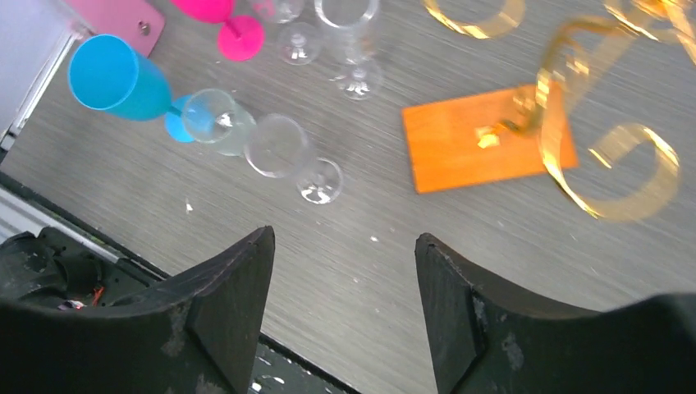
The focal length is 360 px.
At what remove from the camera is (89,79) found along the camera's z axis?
40.1cm

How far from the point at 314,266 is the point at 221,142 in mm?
207

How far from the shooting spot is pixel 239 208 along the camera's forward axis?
518 millimetres

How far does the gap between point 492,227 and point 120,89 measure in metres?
0.510

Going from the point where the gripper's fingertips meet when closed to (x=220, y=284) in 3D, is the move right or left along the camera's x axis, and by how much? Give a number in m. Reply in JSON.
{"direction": "left", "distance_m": 0.029}

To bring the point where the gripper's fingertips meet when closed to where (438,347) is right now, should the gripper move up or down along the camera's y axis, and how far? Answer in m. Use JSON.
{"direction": "down", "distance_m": 0.031}

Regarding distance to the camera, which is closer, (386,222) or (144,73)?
(144,73)

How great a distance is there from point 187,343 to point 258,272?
0.053 meters

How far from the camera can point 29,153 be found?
1.853 feet

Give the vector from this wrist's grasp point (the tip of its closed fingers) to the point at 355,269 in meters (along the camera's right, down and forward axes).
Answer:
(0.011, 0.082, 0.342)

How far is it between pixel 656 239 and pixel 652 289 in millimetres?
65

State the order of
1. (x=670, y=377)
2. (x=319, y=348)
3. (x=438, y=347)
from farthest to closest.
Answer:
(x=319, y=348)
(x=438, y=347)
(x=670, y=377)

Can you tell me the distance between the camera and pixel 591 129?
1.572 feet

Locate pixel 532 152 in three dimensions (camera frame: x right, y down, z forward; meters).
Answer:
(0.239, -0.060, 0.463)

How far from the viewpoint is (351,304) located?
0.487 meters

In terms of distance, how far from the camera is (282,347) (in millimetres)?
492

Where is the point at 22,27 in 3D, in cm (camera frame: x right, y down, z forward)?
(-53.8, -28.0, 57.9)

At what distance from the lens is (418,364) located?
469 mm

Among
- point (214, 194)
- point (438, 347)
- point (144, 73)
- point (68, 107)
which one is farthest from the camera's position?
point (68, 107)

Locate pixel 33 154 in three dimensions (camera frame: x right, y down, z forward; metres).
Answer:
(-0.509, -0.070, 0.564)

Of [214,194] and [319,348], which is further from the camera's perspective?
[214,194]

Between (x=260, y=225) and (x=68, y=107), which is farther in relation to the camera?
(x=68, y=107)

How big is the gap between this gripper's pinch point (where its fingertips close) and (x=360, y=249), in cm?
34.9

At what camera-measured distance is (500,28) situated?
50.8cm

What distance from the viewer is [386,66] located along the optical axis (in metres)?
0.519

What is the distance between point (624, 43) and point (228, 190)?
0.597 m

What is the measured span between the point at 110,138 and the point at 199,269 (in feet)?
1.889
